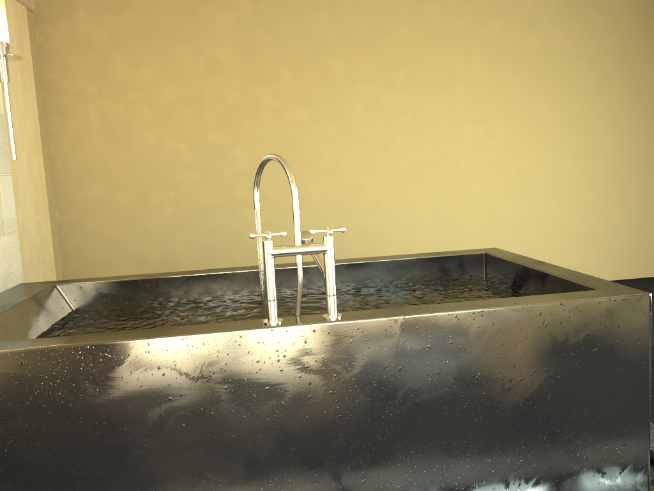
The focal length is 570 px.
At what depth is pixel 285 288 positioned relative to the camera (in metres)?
2.48

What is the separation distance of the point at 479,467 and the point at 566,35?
14.7 ft

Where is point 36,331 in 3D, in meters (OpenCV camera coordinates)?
(-1.02, 0.33, 1.99)

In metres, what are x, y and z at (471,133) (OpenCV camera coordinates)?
(1.26, -0.90, 4.97)

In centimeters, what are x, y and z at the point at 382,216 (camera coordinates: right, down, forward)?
(48, -18, 495)

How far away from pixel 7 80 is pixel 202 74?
2023 mm

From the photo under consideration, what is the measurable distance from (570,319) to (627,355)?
8.5 inches

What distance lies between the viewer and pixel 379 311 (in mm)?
1595

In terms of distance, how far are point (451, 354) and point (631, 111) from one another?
4.55 m

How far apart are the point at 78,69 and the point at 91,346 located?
373 cm

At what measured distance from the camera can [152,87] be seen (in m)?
4.59

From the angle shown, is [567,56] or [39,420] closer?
[39,420]

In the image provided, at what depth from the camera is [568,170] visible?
16.8ft

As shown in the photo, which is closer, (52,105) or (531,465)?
(531,465)

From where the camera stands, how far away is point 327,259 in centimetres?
153

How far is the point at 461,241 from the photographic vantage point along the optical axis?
506 centimetres

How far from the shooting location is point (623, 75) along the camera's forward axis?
5092mm

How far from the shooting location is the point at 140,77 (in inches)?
180

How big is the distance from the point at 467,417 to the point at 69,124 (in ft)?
13.4

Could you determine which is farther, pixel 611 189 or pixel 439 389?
pixel 611 189

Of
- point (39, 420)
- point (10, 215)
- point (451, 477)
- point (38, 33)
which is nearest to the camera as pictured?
point (39, 420)

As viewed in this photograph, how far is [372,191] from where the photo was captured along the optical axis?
4.91 meters

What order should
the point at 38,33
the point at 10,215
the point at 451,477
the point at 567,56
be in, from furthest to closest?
1. the point at 567,56
2. the point at 38,33
3. the point at 10,215
4. the point at 451,477
